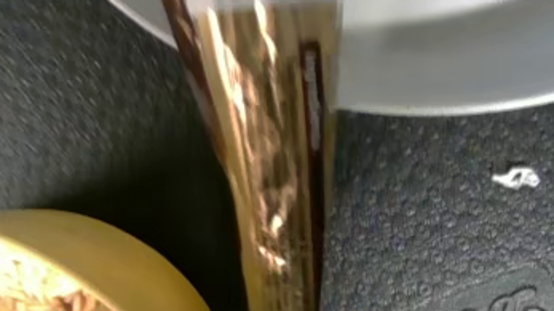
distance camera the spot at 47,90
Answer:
~13.3 centimetres
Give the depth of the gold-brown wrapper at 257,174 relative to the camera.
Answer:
~7.2 centimetres
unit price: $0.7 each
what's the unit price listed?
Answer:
$0.7 each
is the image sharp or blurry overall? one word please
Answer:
blurry
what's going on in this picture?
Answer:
a shiny gold-brown strip that looks like a wrapper is seen up close over a dark textured surface, with a pale rounded object at the top and a yellow rounded one at the lower left.
